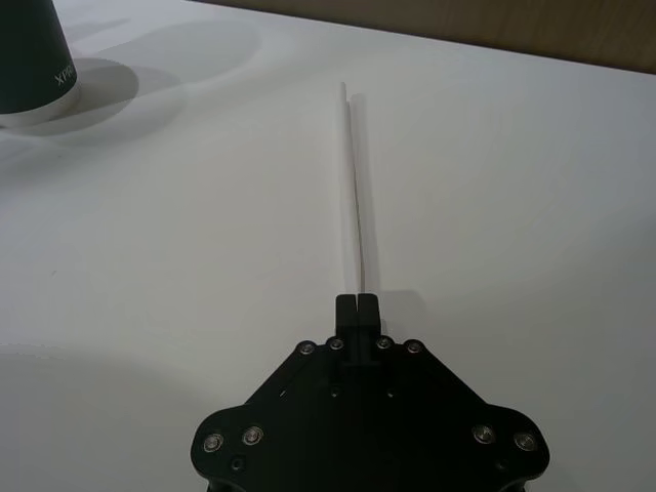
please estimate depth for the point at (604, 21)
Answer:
The depth of the point at (604, 21) is 11.6 in.
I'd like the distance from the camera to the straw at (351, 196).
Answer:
The straw at (351, 196) appears at a camera distance of 9.0 in.
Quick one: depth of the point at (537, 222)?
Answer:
The distance between the lens and the point at (537, 222) is 8.9 in.
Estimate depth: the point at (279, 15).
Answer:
The estimated depth of the point at (279, 15) from the camera is 14.0 in.
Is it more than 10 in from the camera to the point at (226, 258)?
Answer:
No
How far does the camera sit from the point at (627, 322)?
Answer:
The point at (627, 322) appears at a camera distance of 7.5 in.
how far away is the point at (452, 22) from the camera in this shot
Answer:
The distance between the lens and the point at (452, 22) is 12.7 in.
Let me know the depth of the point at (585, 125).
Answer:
The point at (585, 125) lies at roughly 11.0 in from the camera.
